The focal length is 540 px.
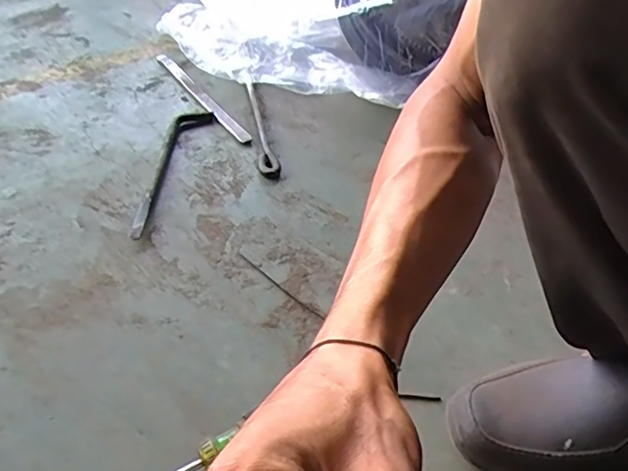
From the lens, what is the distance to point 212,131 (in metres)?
0.773

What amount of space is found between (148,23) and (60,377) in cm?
78.3

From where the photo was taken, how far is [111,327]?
510mm

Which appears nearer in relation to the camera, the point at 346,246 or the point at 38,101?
the point at 346,246

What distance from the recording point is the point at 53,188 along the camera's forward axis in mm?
638

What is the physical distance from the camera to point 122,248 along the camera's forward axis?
0.583 m

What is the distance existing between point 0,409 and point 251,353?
21.0 cm

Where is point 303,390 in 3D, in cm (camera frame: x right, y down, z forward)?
(-0.4, 5.6, 19.4)

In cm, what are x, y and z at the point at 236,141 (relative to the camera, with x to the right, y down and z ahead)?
(-11.0, -13.2, 76.0)

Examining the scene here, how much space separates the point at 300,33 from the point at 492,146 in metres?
0.650

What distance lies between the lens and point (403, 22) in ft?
2.663

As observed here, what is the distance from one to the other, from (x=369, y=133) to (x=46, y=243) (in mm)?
464

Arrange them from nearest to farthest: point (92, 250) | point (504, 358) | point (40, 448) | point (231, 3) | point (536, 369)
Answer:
1. point (40, 448)
2. point (536, 369)
3. point (504, 358)
4. point (92, 250)
5. point (231, 3)

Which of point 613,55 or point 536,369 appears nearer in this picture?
point 613,55

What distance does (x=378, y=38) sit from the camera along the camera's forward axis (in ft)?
2.598

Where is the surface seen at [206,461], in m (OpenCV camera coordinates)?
(-0.081, 0.171, 0.409)

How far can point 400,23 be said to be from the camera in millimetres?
809

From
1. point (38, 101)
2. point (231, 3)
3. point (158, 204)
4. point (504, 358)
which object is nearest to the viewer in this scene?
point (504, 358)

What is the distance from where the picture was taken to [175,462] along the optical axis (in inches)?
16.71

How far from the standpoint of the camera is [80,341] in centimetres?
49.4

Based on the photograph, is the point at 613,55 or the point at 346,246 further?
the point at 346,246

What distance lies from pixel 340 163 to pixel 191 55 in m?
0.357

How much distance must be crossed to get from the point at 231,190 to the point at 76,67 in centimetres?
38.6
